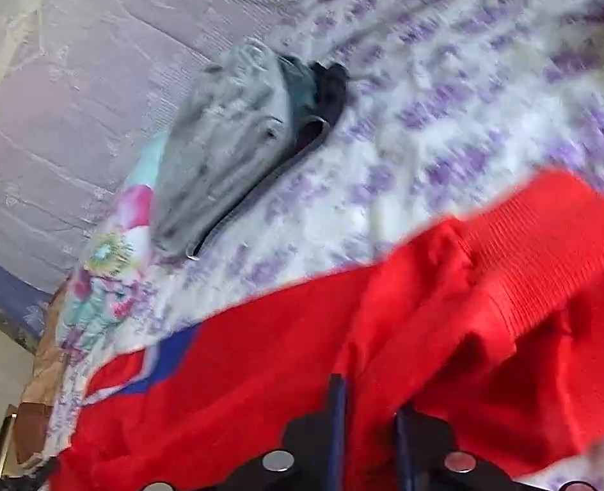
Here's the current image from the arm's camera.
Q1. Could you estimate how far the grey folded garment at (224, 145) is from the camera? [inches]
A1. 15.8 inches

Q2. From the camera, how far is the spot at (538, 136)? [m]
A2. 0.171 metres

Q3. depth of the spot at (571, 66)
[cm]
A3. 18.1 centimetres

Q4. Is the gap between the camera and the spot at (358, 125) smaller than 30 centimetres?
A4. no

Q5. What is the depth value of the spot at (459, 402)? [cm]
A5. 10.4 centimetres

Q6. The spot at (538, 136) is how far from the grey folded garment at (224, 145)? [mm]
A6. 310 millimetres

